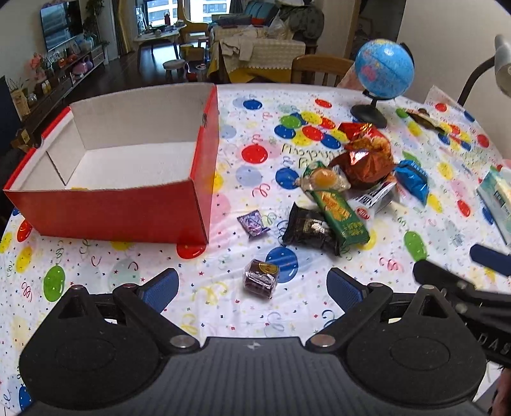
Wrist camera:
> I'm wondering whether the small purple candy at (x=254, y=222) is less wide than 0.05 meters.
yes
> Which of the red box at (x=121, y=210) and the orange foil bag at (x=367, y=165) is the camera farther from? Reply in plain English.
the orange foil bag
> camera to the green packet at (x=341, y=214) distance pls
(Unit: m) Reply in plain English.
It's 0.270 meters away.
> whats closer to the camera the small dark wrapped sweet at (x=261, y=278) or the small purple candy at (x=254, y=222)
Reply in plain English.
The small dark wrapped sweet, I think.
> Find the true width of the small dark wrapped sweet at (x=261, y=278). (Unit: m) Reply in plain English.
Close to 0.034 meters.
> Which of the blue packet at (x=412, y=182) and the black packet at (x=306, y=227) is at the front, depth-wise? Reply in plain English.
I'd say the black packet.
